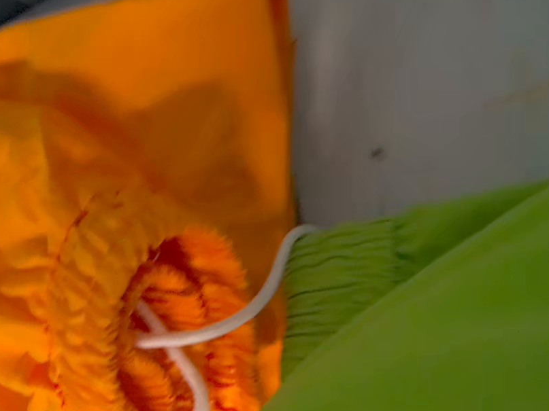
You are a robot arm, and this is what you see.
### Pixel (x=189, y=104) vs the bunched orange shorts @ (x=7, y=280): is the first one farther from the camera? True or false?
true

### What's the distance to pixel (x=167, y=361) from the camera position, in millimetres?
163 mm

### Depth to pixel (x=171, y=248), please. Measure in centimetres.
16.5 cm

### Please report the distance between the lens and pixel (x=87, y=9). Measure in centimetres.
21.6 cm

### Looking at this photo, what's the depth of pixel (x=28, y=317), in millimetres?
167 mm

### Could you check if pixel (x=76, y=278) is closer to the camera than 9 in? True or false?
true

